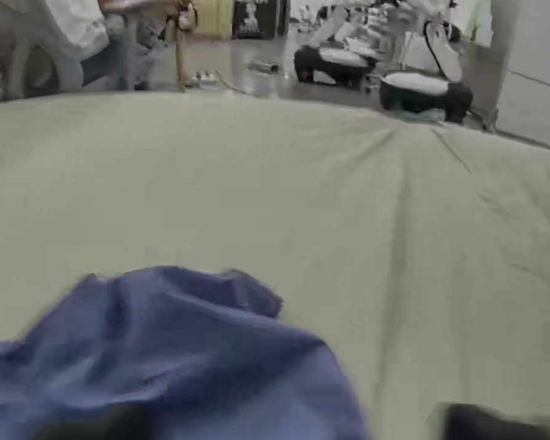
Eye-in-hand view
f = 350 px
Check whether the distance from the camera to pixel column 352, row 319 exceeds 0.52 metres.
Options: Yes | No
No

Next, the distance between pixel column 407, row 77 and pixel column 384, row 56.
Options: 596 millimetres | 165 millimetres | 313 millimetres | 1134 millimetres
1134 millimetres

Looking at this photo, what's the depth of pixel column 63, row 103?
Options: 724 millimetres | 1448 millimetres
724 millimetres

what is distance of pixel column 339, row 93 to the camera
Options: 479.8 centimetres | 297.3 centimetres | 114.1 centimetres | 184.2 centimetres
297.3 centimetres

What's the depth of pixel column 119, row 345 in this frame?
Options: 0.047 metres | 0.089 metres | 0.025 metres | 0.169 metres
0.169 metres

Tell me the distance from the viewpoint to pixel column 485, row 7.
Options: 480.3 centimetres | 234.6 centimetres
234.6 centimetres

